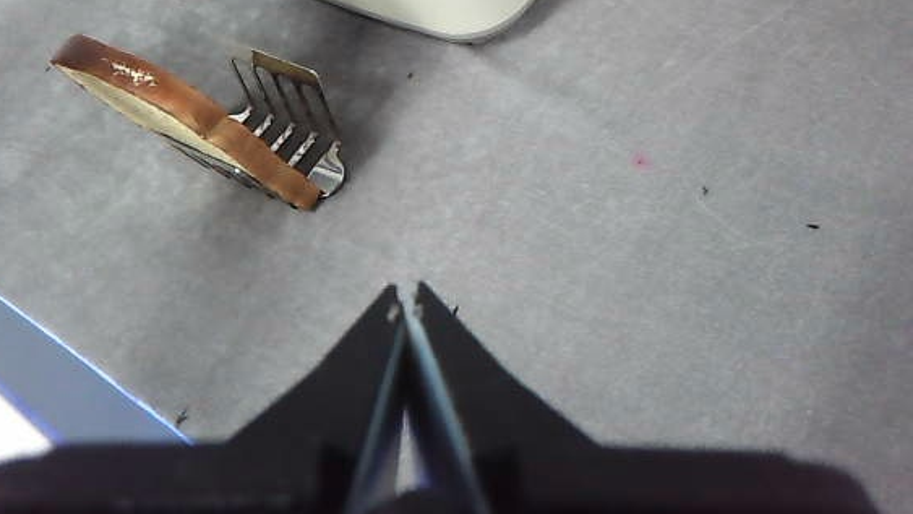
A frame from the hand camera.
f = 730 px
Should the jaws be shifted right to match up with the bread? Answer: no
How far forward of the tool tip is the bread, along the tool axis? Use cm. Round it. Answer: 23 centimeters
